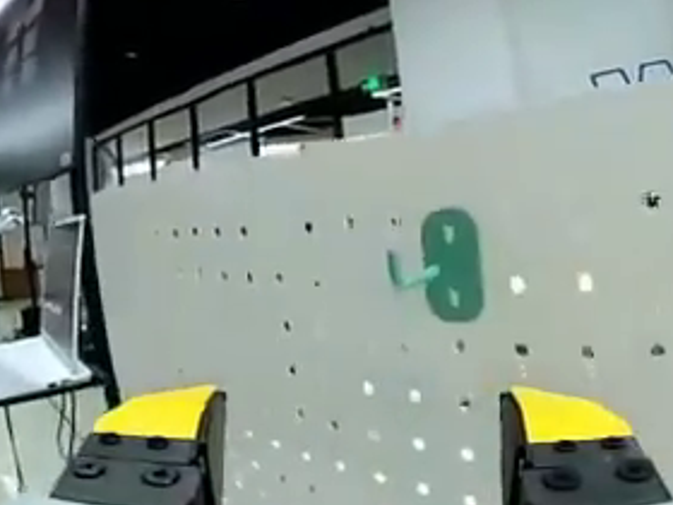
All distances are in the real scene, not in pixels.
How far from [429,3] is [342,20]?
3.782 feet

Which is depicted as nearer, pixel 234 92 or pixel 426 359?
pixel 426 359

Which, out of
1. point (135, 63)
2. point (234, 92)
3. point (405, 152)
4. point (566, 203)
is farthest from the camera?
point (234, 92)

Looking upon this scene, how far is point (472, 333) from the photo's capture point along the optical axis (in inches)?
7.64

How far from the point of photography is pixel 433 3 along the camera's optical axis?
261.2 cm

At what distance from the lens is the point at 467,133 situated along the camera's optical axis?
182 millimetres

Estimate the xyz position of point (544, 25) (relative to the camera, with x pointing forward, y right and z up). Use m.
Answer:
(2.377, 1.132, 1.191)

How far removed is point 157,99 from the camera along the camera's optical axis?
4949 millimetres

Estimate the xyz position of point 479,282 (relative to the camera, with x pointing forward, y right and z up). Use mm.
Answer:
(189, 54, -13)

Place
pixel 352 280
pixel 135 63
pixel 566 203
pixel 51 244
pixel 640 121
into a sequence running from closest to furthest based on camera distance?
pixel 640 121, pixel 566 203, pixel 352 280, pixel 51 244, pixel 135 63

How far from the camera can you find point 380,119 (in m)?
3.727

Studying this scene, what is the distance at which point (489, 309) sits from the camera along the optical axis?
0.188 m

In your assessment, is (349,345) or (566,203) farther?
(349,345)

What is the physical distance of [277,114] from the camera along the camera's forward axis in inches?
173.98

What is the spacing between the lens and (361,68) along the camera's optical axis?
377.6 cm

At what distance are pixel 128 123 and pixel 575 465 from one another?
6165 mm

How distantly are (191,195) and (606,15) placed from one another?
2623mm

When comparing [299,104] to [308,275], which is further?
[299,104]

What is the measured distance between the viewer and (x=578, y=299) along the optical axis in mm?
164

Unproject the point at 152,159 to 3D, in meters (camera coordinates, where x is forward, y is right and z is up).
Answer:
(5.455, -2.099, 0.993)

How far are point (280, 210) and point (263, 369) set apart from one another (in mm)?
96

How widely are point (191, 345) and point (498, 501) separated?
226mm

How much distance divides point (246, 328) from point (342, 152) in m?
0.125
